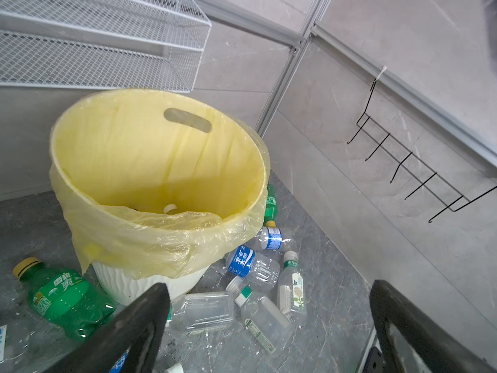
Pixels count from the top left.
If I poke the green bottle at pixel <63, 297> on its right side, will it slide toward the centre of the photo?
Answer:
No.
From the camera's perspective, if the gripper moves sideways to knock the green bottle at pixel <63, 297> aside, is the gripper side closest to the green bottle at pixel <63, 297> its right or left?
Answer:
Left.
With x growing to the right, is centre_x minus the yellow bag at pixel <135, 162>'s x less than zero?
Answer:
No.
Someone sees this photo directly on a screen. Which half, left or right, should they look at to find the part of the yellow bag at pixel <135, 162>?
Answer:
Left.
